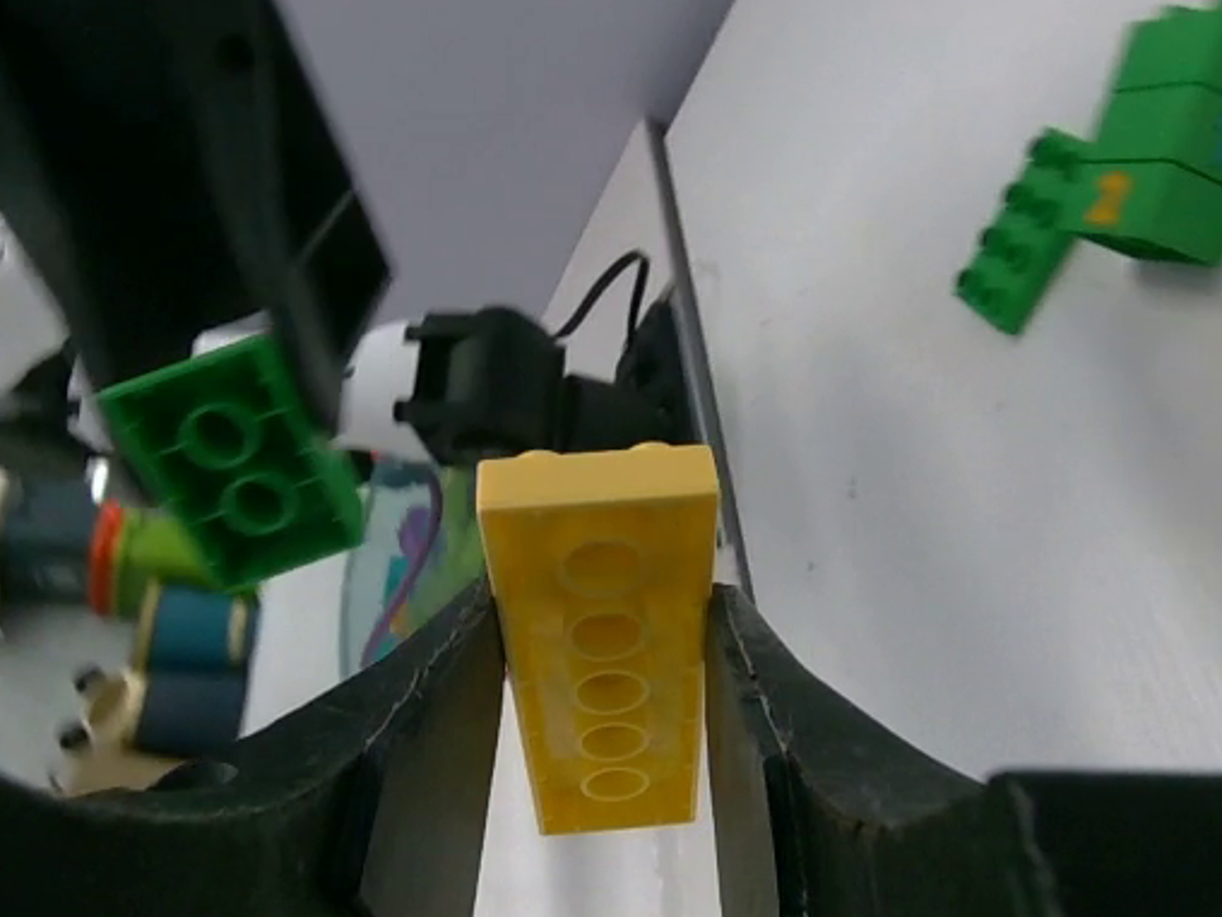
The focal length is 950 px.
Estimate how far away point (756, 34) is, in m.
0.57
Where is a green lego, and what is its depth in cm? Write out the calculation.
Pixel: (217, 434)
Endpoints: (177, 364), (302, 562)
Apparent size = √((302 − 177)² + (562 − 364)²) = 234 px
Physical size ≈ 4.5 cm
Distance from the camera = focal length × physical size ÷ apparent size = 950 × 4.5 ÷ 234 = 18.3 cm
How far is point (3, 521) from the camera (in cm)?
229.9
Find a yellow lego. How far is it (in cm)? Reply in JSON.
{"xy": [597, 537], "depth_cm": 12.6}
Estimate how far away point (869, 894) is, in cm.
4.9
